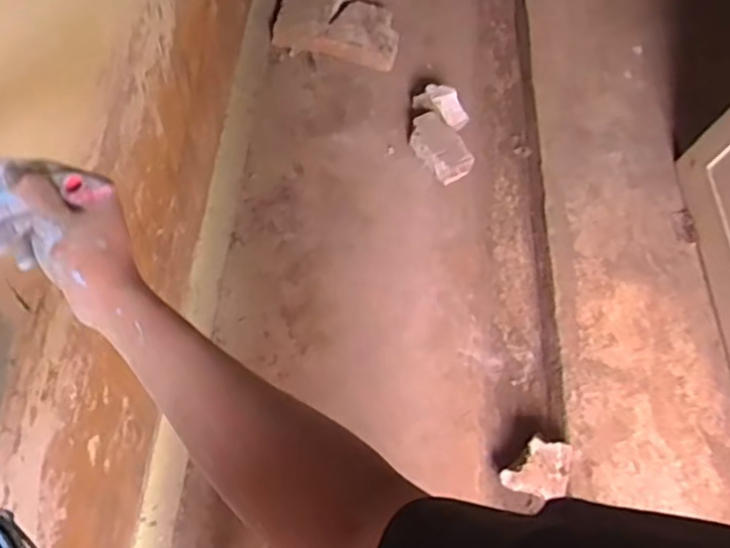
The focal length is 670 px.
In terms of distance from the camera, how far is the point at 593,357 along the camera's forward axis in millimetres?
1652

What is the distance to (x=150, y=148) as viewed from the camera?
119.0 centimetres

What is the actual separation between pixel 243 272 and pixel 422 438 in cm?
59.0

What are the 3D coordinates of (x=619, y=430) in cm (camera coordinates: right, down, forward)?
(58.1, 35.8, 157.1)

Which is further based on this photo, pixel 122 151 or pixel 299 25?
pixel 299 25

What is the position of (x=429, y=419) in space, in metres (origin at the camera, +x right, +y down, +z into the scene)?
(0.148, 0.337, 1.566)

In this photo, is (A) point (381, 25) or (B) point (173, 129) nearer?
(B) point (173, 129)

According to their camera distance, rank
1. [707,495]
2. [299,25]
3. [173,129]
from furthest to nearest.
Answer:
1. [299,25]
2. [707,495]
3. [173,129]

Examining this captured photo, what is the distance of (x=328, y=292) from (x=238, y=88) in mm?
695

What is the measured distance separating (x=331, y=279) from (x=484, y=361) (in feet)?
1.406

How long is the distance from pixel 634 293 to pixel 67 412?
1384 mm

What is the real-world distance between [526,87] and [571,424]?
110.7 centimetres

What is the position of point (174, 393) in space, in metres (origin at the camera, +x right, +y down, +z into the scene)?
(-0.134, 0.084, 0.465)

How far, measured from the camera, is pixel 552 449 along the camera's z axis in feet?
4.880

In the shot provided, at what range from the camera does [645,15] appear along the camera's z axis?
7.204 ft

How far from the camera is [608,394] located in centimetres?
160.6

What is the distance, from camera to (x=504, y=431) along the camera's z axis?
160.1 cm

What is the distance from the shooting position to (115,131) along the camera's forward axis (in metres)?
1.004

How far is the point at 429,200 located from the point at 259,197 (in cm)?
46.6

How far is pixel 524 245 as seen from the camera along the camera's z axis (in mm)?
1846

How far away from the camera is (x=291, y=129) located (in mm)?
1933

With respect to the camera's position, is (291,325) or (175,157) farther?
(291,325)

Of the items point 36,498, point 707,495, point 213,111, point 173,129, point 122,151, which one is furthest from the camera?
point 213,111
